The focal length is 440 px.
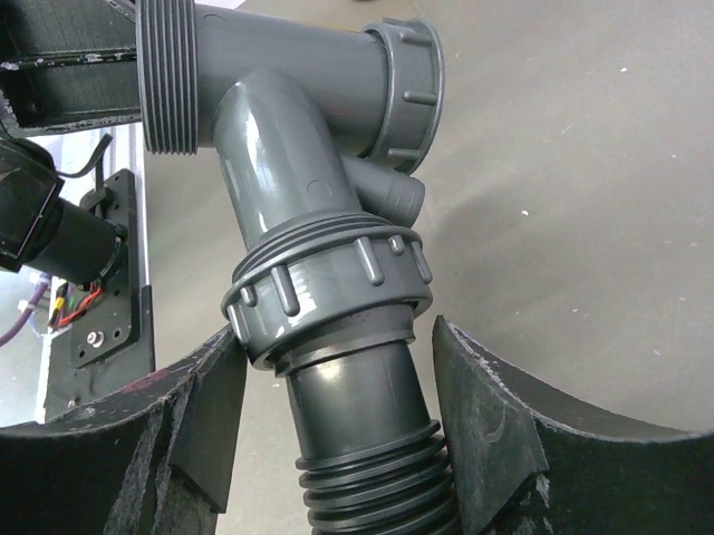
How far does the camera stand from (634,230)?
0.726 ft

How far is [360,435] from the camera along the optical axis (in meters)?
0.110

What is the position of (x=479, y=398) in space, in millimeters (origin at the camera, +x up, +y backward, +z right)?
(-30, -101, 28)

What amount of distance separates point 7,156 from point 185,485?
31.7 cm

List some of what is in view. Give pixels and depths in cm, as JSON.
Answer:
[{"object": "hose", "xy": [368, 490], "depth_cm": 10.5}]

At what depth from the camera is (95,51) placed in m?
0.157

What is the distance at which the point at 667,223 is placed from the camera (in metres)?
0.216

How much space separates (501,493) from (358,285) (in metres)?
0.057

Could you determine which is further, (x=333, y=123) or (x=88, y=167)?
(x=88, y=167)

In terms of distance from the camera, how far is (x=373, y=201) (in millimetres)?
159

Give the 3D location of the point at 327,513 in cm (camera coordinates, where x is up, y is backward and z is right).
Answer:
(-6.1, -10.9, -0.7)

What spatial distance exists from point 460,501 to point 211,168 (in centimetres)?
35.6

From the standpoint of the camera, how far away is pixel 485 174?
27.1 centimetres

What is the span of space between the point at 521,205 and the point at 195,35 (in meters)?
0.190

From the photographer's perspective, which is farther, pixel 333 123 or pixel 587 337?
pixel 587 337

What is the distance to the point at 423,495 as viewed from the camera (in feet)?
0.348

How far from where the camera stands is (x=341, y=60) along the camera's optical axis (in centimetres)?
15.9

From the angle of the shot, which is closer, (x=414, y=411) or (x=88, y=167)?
(x=414, y=411)
